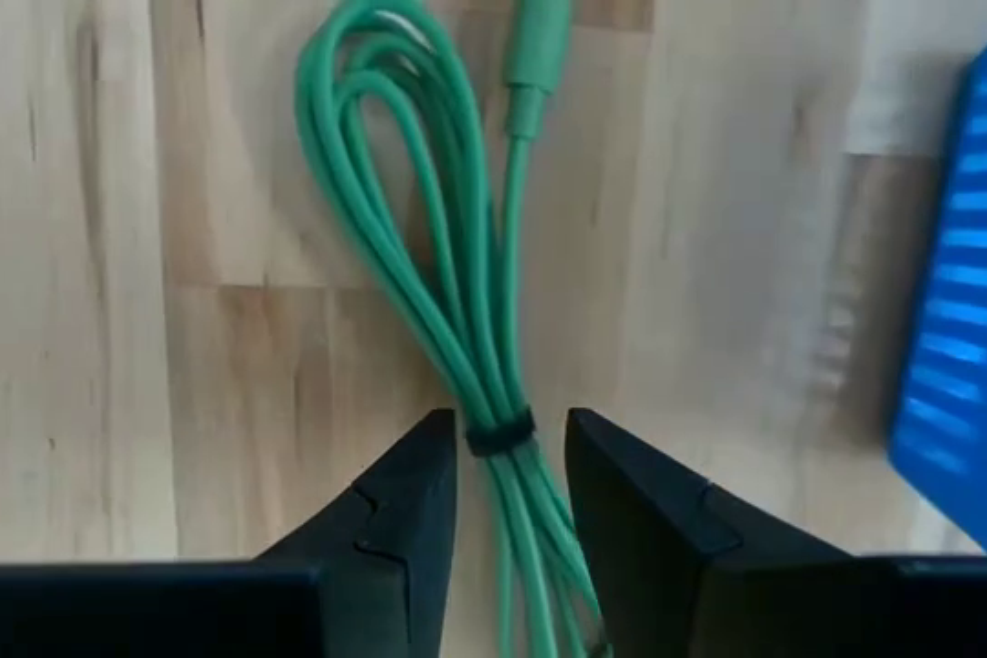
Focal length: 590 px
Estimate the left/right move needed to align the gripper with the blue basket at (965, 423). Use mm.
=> right by 85 mm
